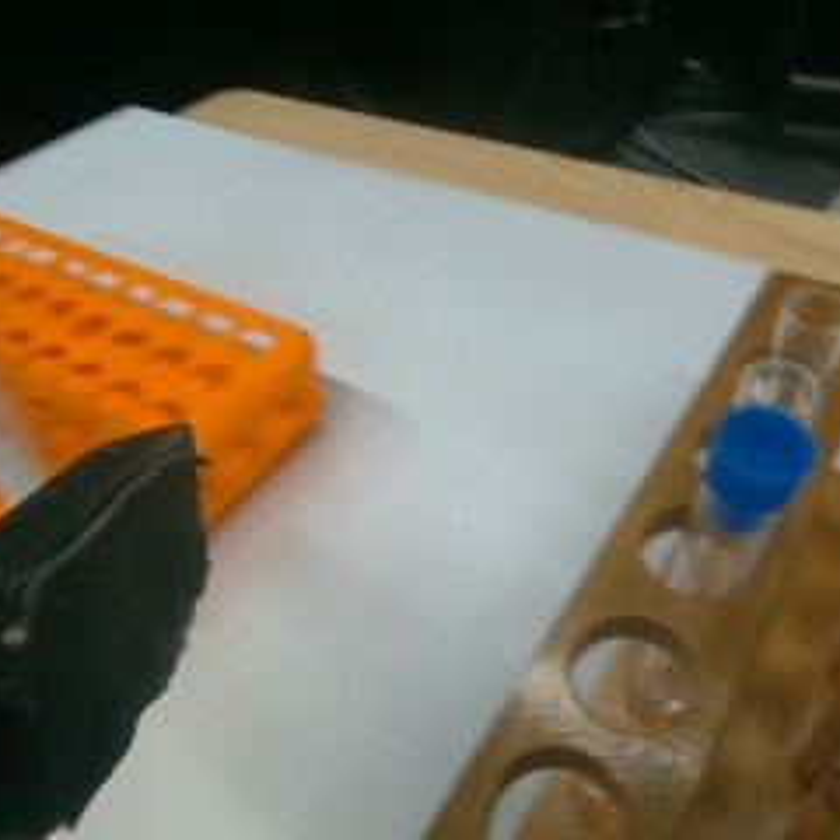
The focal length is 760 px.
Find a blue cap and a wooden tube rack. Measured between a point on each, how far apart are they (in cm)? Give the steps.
Blue cap: at (764, 446), depth ≈ 12.4 cm
Wooden tube rack: at (645, 796), depth ≈ 12.1 cm
Difference across the image ≈ 5.9 cm
Depth difference = 12.4 − 12.1 = 0.3 cm
Straight-line distance = √(difference across the image² + depth difference²) = √(5.9² + 0.3²) = 5.9 cm
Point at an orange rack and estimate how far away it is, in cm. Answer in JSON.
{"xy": [131, 355], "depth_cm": 27.9}
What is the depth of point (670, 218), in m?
0.442
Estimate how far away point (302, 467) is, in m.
0.297
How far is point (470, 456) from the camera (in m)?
0.294
